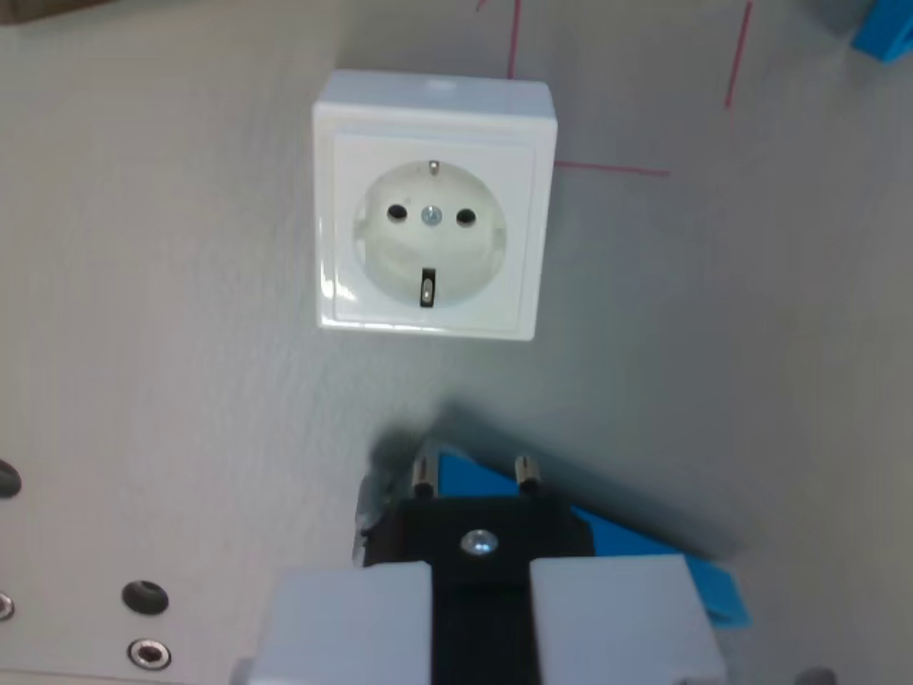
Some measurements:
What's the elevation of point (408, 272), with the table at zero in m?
0.038 m
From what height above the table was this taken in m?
0.267 m
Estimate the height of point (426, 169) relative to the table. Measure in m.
0.045 m
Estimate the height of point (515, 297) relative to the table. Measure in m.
0.050 m
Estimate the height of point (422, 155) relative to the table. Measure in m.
0.049 m
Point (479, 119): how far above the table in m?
0.048 m
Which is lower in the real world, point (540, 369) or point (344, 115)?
point (540, 369)
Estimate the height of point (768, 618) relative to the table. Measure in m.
0.000 m
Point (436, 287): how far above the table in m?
0.041 m
